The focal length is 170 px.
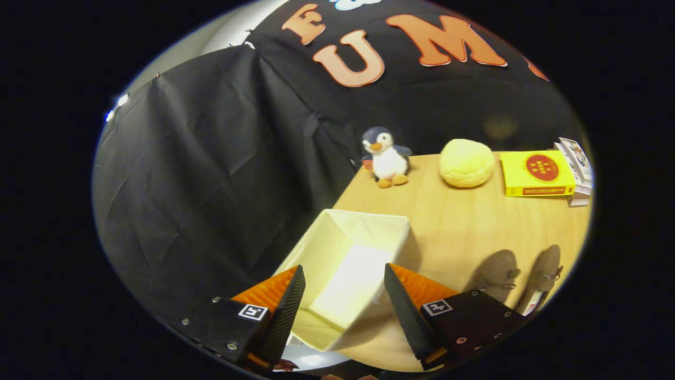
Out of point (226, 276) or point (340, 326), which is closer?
point (340, 326)

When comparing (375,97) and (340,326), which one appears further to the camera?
(375,97)

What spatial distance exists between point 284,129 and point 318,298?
0.88m

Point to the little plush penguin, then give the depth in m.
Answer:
(386, 156), 0.562 m

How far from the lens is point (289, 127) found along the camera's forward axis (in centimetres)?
83.8

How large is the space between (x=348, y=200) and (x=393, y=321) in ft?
1.67

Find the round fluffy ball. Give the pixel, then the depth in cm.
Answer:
(466, 163), 35.2 cm

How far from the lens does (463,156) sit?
13.86 inches

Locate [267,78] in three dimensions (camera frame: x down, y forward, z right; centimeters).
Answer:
(-74.3, 66.5, -41.0)

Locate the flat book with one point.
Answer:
[537,173]

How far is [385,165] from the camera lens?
1.874ft

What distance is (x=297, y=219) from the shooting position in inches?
36.71

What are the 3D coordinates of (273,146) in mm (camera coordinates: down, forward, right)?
(-288, 791, -347)

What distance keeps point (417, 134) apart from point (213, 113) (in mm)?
923

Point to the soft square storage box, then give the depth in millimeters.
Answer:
(348, 264), 407 millimeters

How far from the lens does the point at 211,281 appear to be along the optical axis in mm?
515

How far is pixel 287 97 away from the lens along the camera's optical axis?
77.4cm

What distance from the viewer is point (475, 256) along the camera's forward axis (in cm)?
25.6

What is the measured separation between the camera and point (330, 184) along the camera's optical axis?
109.8 centimetres

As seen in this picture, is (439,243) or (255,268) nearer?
(439,243)

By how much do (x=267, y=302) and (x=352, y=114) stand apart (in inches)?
36.53

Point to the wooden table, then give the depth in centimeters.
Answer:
(453, 221), 34.8 centimeters
